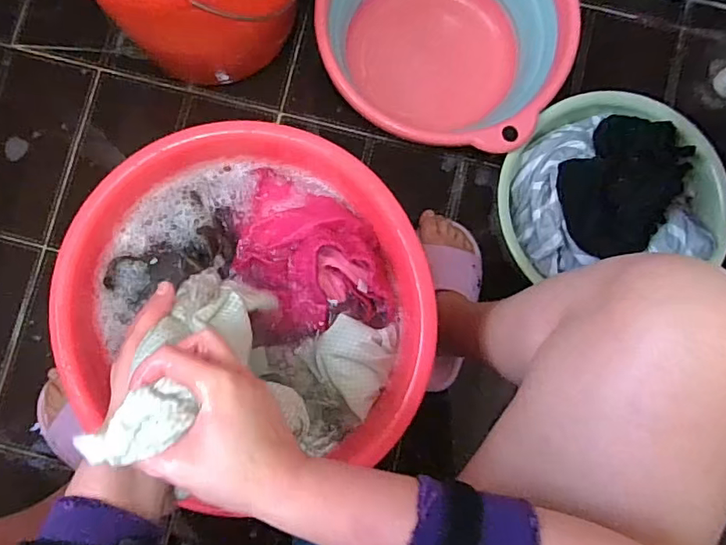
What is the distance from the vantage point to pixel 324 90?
842 mm

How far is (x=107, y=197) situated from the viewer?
0.48 meters

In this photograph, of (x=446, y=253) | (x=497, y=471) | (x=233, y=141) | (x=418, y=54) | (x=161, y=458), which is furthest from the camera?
(x=418, y=54)

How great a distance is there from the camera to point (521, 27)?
828mm

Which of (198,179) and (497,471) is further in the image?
(198,179)

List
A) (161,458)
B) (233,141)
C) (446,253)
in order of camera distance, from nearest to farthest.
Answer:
(161,458) < (233,141) < (446,253)

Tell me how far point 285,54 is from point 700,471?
0.75m

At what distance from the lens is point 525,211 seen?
748 millimetres

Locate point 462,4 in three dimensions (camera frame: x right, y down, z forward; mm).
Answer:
(151, -419, 842)

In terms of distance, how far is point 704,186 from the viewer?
777mm

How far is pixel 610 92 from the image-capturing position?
79.1 cm

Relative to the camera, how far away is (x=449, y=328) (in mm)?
809

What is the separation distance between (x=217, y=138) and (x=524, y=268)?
44.2cm

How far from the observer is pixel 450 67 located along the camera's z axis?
87.1 centimetres

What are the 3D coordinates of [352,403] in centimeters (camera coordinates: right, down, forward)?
(-1.3, 13.3, 53.8)

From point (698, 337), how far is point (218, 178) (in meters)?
0.44

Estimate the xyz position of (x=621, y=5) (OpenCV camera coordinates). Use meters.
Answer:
(0.450, -0.472, 0.984)

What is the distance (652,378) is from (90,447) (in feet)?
1.15

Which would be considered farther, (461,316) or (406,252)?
(461,316)

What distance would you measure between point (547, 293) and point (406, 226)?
0.14 metres

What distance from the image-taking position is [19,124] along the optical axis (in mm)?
815

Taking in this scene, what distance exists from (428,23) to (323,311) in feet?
1.80
